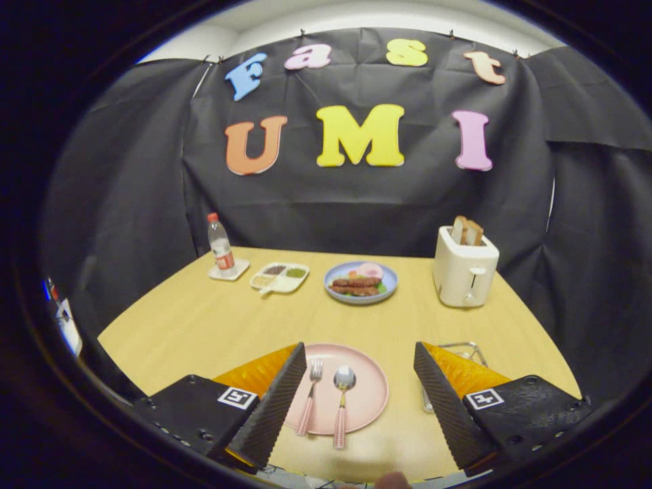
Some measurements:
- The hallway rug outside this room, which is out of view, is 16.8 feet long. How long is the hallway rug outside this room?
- 16.8 feet
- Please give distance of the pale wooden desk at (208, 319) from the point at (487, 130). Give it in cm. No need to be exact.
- 118 centimeters
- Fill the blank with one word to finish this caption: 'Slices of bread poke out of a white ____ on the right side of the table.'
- Toaster
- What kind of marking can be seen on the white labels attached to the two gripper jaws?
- Each label has a black square marker with a simple white pattern inside it.
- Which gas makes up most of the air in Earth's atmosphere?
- Nitrogen
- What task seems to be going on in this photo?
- A gripper appears to be setting a table for a meal.
